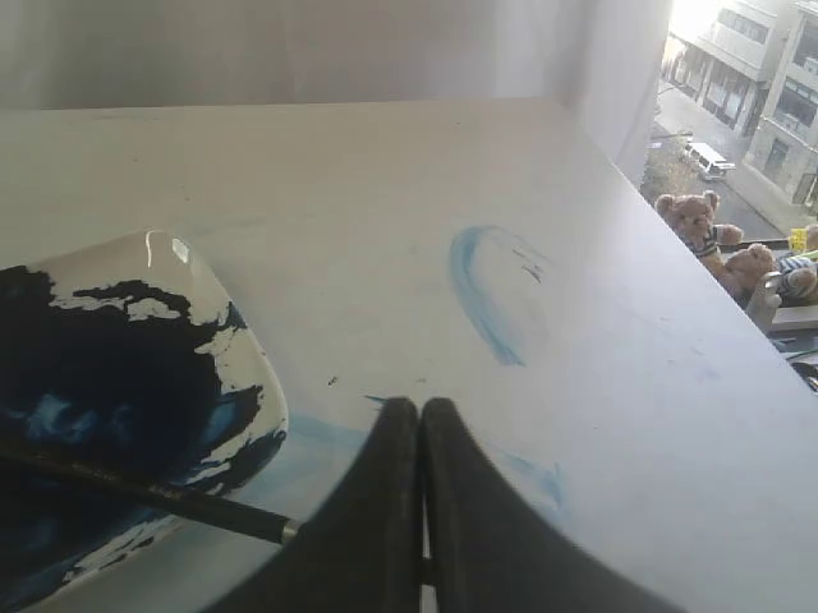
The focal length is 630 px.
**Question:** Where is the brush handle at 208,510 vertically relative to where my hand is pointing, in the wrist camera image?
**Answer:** Approximately 0.110 metres down.

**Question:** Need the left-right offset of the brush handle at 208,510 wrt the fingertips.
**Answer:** 0.083 metres left, more or less.

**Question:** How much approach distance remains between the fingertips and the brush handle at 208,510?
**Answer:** About 0.115 metres.

